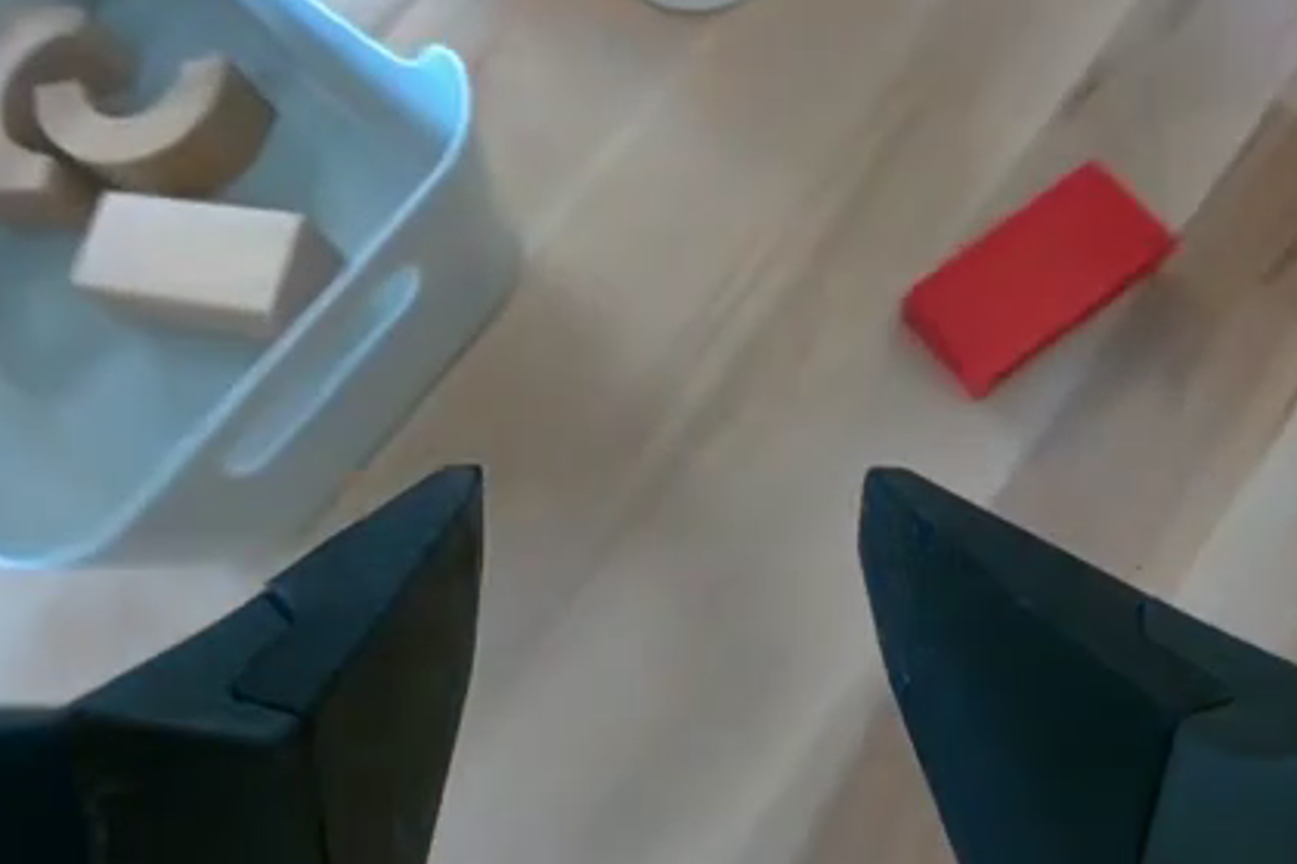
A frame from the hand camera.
Would a gripper moving from the red block seen at (x=1029, y=283) to the curved plain wood block seen at (x=174, y=150) need to go leftward in the frame?

Yes.

Which direction, right or left, would the red block seen at (x=1029, y=283) need to go to end up on the other side of the curved plain wood block seen at (x=174, y=150) as seen by the camera?

Left.

